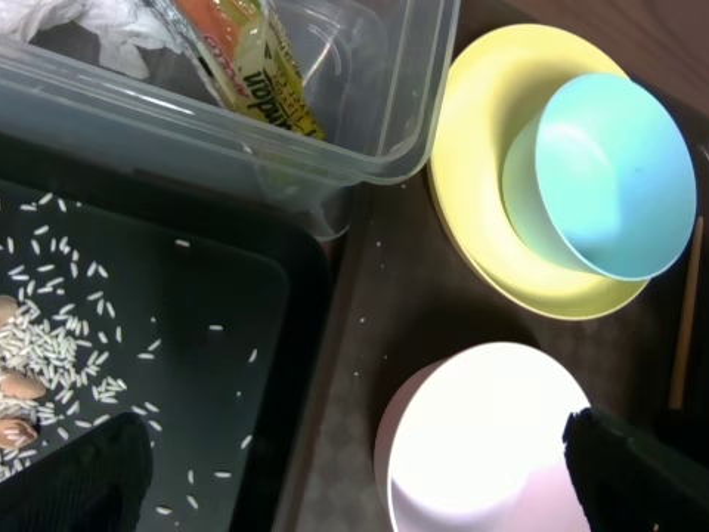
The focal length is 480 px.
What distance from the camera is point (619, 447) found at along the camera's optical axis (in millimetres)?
78

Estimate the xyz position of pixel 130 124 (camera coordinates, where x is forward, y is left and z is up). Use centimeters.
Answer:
(16.6, 7.8, 4.9)

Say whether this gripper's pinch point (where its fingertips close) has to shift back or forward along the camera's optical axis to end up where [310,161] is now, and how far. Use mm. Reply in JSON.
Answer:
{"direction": "forward", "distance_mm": 62}

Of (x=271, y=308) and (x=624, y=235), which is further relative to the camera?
(x=624, y=235)

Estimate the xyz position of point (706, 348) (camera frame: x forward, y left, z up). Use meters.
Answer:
(0.338, -0.251, -0.058)

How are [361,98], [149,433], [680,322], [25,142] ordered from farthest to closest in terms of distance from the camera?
[680,322] > [361,98] > [149,433] > [25,142]

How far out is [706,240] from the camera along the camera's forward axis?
1.163ft

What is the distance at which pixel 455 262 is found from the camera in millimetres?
282

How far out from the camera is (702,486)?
0.063 m

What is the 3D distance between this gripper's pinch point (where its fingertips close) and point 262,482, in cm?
14.7

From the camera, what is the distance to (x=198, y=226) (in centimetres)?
22.6

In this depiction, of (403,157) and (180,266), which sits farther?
(180,266)

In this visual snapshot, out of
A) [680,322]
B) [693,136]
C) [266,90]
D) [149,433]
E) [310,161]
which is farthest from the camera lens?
[693,136]

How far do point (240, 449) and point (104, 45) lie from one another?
0.646 ft

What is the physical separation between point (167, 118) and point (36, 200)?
0.111 metres

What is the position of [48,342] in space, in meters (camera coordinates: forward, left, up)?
(0.205, 0.132, -0.033)

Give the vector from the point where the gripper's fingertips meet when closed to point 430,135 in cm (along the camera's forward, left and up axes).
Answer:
(7.0, -2.7, 7.9)

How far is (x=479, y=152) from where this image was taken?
11.51 inches

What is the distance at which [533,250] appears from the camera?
0.958 ft

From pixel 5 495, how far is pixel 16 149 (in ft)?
0.558

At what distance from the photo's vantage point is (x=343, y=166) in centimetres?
15.8

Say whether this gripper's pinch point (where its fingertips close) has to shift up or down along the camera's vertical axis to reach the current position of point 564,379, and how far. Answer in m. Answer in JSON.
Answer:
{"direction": "down", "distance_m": 0.023}

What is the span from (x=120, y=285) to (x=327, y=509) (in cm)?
14.7

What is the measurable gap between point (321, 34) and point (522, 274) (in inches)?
7.23

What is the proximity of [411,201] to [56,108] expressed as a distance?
17.7 cm

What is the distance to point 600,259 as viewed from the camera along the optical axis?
0.978 feet

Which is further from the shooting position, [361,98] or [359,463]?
[361,98]
